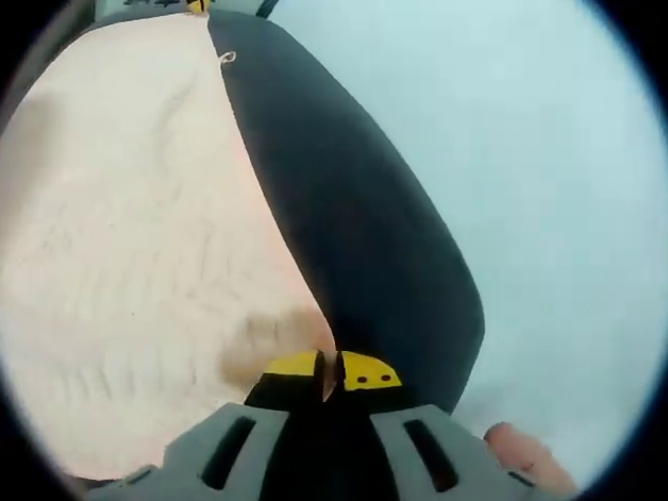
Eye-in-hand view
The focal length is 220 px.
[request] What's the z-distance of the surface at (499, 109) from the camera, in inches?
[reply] Roughly 8.8 in from the viewpoint.
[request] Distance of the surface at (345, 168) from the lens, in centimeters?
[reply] Close to 23.8 cm.
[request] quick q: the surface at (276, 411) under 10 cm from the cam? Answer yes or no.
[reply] yes
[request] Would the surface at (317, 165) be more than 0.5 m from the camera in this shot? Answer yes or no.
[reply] no
